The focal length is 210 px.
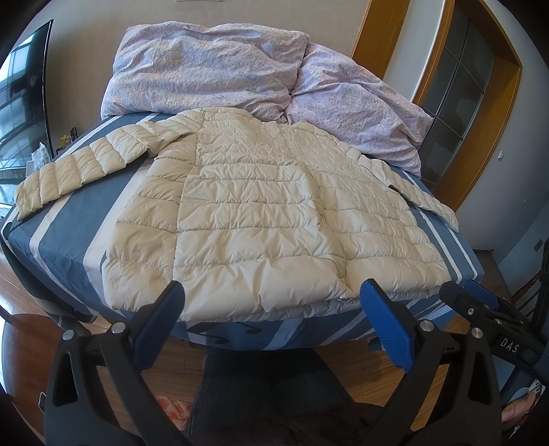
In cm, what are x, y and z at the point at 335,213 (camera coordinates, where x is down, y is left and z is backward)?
(-1.5, -9.3, -31.2)

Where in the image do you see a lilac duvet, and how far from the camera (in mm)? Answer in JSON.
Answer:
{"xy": [213, 69], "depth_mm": 489}

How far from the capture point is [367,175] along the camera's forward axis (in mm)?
474

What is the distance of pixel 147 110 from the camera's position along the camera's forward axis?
49.8cm

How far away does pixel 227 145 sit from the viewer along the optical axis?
0.375 metres

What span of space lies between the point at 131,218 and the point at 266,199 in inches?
7.04

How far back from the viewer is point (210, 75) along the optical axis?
0.495 meters

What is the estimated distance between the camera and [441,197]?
138.9 centimetres

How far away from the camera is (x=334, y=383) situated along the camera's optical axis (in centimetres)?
32.0

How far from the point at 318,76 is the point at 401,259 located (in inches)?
22.79

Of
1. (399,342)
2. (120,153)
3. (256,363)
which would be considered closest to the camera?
(399,342)

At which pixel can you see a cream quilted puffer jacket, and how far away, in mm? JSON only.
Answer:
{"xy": [260, 213], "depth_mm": 263}

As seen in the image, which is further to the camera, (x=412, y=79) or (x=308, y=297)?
(x=412, y=79)

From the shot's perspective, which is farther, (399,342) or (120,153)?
(120,153)

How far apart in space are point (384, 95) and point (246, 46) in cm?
48.7

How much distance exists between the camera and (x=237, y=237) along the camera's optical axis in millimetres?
230

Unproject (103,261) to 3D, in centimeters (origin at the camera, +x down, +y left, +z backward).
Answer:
(4.3, 19.3, -18.0)

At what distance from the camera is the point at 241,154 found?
34.6 cm

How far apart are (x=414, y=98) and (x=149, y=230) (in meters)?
1.075
